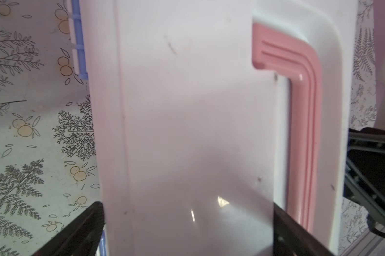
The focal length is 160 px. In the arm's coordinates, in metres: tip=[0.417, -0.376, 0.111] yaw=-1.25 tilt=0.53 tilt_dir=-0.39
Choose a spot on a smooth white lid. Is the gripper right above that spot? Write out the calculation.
Smooth white lid: at (185, 90)
Spot straight below the gripper: (151, 157)
Gap right in the image ≈ -0.011 m (measured in the arm's xy plane; from this camera angle, the point appears right of the landing spot)
Gap up in the image ≈ 0.062 m
Image right, in the arm's axes = (cos(yaw), sin(yaw)) = (cos(-1.25), sin(-1.25)) = (0.315, -0.949)
Image up, in the arm's axes = (-sin(yaw), cos(yaw)) = (0.949, 0.315)
Move = gap right × image right + gap up × image up = -0.011 × (0.315, -0.949) + 0.062 × (0.949, 0.315) = (0.055, 0.030) m
Target = tip + move = (0.417, -0.376) + (0.055, 0.030) = (0.472, -0.346) m
Length of the move = √(0.055² + 0.030²) = 0.063 m
Lined up (within 0.02 m)? 0.063 ≥ 0.02, so no
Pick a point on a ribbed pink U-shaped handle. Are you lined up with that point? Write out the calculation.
Ribbed pink U-shaped handle: at (304, 116)
Spot straight below the gripper: (151, 157)
Gap right in the image ≈ 0.057 m
Gap up in the image ≈ 0.051 m
Image right, in the arm's axes = (cos(yaw), sin(yaw)) = (cos(-1.25), sin(-1.25)) = (0.315, -0.949)
Image up, in the arm's axes = (-sin(yaw), cos(yaw)) = (0.949, 0.315)
Move = gap right × image right + gap up × image up = 0.057 × (0.315, -0.949) + 0.051 × (0.949, 0.315) = (0.066, -0.038) m
Target = tip + move = (0.417, -0.376) + (0.066, -0.038) = (0.483, -0.414) m
Length of the move = √(0.066² + (-0.038)²) = 0.076 m
Lined up (within 0.02 m)? 0.076 ≥ 0.02, so no
